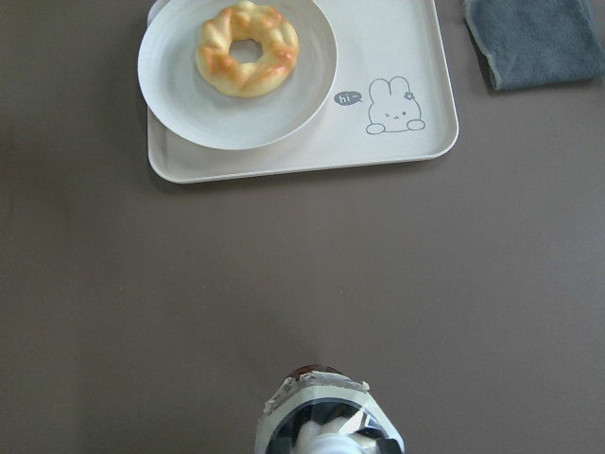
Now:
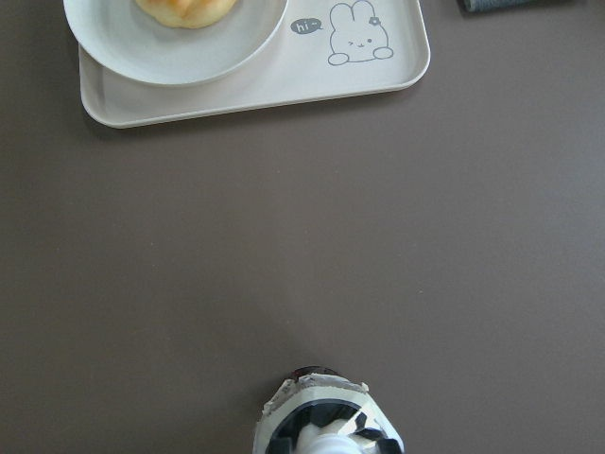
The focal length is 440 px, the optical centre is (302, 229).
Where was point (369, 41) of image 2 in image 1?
[403, 113]
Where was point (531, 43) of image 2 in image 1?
[552, 121]
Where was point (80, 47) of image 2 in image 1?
[149, 110]
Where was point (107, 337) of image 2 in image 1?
[160, 370]
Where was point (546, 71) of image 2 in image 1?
[565, 147]
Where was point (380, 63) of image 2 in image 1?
[413, 134]
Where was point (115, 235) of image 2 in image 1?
[171, 278]
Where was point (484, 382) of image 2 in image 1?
[498, 433]
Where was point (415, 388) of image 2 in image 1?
[434, 434]
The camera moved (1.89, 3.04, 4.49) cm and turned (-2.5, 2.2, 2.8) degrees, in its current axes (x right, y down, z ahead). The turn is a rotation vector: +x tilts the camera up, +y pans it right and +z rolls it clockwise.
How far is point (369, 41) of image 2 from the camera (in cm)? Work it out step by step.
Same point in image 1: (403, 113)
Lens distortion: small
With the camera's turn undone = (403, 113) rotated by (2.5, -2.2, -2.8) degrees = (380, 89)
Shift in y = 89 − 41 = 48 px
Pixels from centre = 89 − 229 = -140 px
Depth = (focal length × move down − pixels from centre × move ahead) ÷ shift = (440 × 3.04 − (-140) × 4.49) ÷ 48 = (1337.6 − (-628.6)) ÷ 48 = 1966.2 ÷ 48 = 41.0 cm
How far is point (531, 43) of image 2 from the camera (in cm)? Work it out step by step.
Same point in image 1: (552, 121)
Lens distortion: small
With the camera's turn undone = (552, 121) rotated by (2.5, -2.2, -2.8) degrees = (527, 91)
Shift in y = 91 − 43 = 48 px
Pixels from centre = 91 − 229 = -138 px
Depth = (focal length × move down − pixels from centre × move ahead) ÷ shift = (440 × 3.04 − (-138) × 4.49) ÷ 48 = (1337.6 − (-619.62)) ÷ 48 = 1957.22 ÷ 48 = 40.8 cm
